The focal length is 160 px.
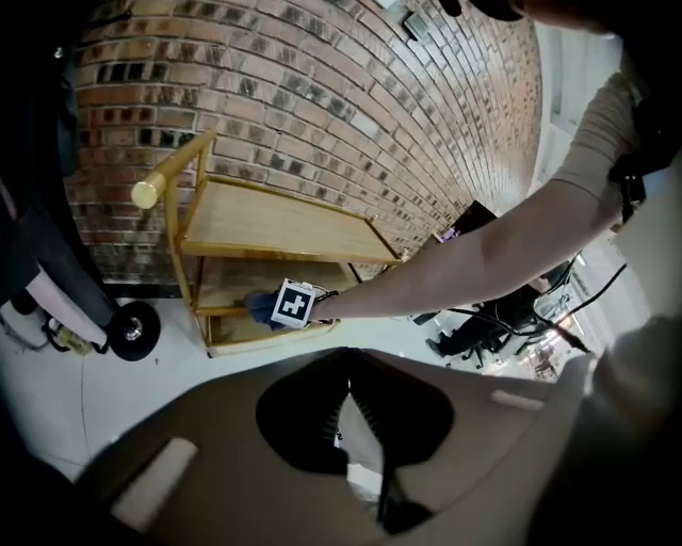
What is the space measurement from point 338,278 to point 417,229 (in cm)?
82.5

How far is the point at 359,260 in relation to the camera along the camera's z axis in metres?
0.460

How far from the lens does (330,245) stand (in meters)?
0.437

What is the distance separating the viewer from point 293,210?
18.35 inches

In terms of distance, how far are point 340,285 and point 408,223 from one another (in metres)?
0.710

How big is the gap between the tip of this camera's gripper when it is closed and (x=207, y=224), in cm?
34.7

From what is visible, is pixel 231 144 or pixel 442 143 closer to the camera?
pixel 231 144

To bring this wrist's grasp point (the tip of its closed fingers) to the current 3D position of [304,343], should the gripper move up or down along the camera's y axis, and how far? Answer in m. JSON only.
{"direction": "down", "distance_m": 0.370}

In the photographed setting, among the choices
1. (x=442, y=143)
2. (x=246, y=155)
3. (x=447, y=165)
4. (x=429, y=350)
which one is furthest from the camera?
(x=429, y=350)

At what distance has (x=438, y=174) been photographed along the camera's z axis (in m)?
0.780

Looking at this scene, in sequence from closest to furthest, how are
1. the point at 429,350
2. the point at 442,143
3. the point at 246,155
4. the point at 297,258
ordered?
the point at 297,258, the point at 246,155, the point at 442,143, the point at 429,350

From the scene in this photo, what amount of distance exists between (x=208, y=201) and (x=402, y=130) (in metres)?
0.715

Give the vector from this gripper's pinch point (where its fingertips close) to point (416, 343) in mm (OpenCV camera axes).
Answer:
(666, 644, 1252)

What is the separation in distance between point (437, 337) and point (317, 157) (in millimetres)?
1989

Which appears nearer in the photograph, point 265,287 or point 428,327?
point 265,287

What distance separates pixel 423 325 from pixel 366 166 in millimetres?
1665

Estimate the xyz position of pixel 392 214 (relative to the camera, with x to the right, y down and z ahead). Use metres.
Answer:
(0.289, -0.327, 0.912)

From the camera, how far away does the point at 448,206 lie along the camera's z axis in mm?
1084

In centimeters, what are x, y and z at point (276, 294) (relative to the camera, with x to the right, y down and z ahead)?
(-18.5, 6.9, 41.9)

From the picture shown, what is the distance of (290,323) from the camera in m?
0.289

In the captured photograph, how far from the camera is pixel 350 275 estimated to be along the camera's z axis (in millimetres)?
759

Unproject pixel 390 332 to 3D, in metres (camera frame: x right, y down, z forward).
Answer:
(0.397, 0.537, 1.304)

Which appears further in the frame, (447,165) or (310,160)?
(447,165)

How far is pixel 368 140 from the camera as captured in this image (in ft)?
1.660

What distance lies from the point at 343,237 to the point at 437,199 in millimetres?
873

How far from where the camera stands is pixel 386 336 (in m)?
1.243

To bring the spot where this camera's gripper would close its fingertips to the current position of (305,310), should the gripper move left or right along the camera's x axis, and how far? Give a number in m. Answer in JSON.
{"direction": "left", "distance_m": 0.081}
